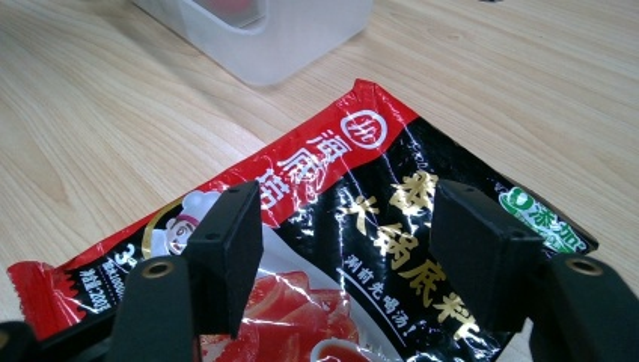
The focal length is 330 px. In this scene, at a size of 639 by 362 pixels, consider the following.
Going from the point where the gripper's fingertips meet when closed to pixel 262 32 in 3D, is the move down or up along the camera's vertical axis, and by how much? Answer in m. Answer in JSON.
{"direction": "up", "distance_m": 0.096}

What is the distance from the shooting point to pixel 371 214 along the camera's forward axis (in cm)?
15.1

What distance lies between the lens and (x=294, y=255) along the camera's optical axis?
14.4cm

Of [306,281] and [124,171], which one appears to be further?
[124,171]

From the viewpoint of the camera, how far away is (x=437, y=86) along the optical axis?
24.8cm

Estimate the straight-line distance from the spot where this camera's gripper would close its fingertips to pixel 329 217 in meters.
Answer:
0.040

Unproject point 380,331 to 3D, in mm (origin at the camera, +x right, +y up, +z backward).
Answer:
(25, -61, -133)

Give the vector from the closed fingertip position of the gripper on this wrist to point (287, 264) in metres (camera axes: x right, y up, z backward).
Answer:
(-0.023, -0.030, -0.030)

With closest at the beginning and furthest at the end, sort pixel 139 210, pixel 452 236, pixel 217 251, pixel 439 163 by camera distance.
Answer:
pixel 217 251
pixel 452 236
pixel 439 163
pixel 139 210

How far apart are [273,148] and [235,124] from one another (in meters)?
0.069

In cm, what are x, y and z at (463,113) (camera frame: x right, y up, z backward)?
(10.3, 4.8, -23.2)

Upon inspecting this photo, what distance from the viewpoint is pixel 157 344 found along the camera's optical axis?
0.158 ft

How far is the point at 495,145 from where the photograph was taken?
216 millimetres

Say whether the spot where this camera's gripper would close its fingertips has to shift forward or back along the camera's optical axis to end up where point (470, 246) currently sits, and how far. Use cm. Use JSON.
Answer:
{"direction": "back", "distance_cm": 3.3}

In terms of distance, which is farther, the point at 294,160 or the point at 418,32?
the point at 418,32

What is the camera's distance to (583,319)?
51 millimetres

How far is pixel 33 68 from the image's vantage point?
0.256 meters

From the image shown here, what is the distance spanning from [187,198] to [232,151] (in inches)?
2.63

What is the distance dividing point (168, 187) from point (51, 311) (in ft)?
0.282

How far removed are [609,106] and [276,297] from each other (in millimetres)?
272

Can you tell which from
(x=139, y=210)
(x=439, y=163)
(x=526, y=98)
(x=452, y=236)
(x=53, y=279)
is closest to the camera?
(x=452, y=236)

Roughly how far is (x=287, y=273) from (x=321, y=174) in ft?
0.164

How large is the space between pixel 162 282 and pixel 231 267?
0.014m

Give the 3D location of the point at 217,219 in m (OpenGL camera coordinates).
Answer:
(-0.024, -0.009, -0.078)

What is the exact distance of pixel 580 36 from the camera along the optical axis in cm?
28.7

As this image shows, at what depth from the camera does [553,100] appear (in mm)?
241

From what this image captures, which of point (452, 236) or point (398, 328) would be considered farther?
point (398, 328)
